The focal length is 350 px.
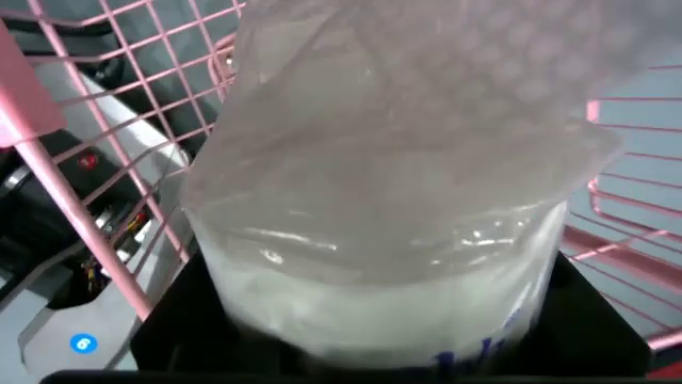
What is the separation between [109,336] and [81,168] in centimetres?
34.4

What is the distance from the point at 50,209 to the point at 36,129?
627mm

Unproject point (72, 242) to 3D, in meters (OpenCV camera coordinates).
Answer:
(-0.503, 0.092, 0.664)

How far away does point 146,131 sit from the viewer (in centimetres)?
57.8

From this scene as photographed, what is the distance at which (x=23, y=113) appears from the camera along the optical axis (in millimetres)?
138

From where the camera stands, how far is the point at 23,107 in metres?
0.138

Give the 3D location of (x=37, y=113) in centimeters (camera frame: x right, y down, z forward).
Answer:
(-12.3, -3.3, 14.4)

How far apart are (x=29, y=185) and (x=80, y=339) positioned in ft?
1.041

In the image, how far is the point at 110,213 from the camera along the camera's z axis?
66.8 cm

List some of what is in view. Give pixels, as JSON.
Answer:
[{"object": "clear bag", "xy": [394, 203]}]

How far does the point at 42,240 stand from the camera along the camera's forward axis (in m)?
0.653

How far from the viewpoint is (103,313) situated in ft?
2.228

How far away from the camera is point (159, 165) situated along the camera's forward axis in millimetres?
609

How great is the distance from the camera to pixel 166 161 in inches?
24.07
